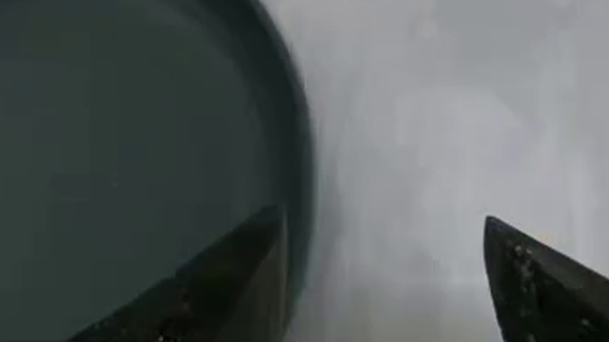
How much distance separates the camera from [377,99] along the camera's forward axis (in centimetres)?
18.8

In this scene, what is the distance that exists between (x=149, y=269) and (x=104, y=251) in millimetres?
17

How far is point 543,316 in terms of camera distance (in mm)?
82

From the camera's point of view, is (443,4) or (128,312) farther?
(443,4)

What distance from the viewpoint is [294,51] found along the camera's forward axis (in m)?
0.199

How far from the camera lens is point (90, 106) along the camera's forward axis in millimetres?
199

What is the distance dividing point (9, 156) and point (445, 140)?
147 millimetres

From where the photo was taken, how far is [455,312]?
0.542ft

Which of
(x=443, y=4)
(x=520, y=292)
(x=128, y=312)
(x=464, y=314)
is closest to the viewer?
(x=128, y=312)

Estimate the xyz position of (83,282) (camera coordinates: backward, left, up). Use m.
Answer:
(-0.185, 0.068, -0.034)

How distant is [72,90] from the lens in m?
0.202

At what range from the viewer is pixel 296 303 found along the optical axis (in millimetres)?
176

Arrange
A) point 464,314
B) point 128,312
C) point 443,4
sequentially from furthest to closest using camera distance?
point 443,4 → point 464,314 → point 128,312

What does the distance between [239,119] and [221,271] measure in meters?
0.109

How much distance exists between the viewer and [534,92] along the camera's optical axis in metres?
0.177

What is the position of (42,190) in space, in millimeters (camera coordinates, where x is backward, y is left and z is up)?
(-196, 87, -6)

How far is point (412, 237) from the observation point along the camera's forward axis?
17.3 centimetres

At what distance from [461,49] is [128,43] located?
0.113m

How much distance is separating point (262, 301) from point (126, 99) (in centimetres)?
13.2

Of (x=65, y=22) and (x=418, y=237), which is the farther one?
(x=65, y=22)

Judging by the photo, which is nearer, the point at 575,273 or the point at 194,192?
the point at 575,273

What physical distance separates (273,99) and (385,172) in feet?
0.136

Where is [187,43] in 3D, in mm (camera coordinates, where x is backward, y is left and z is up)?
(-193, 39, 43)
